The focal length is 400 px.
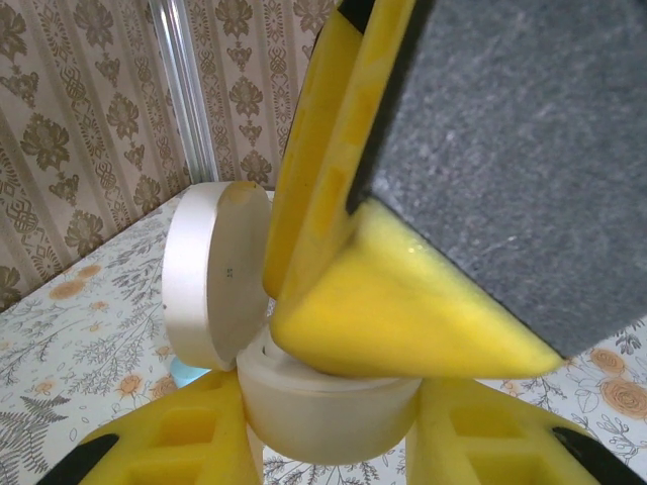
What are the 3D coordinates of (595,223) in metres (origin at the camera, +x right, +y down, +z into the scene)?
(0.029, -0.002, 0.042)

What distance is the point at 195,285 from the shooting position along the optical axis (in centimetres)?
6.6

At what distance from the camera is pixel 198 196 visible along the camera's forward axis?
0.243 ft

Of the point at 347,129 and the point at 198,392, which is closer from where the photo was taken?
the point at 347,129

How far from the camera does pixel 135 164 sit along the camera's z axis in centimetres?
66.4

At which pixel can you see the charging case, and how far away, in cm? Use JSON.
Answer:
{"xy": [324, 414], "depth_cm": 6.7}

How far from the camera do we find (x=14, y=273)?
49.0 cm

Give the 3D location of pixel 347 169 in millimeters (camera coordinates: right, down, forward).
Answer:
(2, -9, 48)

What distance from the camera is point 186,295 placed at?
0.066 m

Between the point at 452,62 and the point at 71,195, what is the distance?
0.643 m

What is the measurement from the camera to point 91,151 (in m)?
0.578

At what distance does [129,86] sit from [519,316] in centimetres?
72.8

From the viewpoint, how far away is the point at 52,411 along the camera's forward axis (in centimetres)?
34.0

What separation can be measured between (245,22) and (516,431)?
0.733 m

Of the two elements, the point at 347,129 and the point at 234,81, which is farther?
the point at 234,81

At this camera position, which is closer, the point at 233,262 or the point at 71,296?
the point at 233,262

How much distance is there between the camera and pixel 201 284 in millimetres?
66
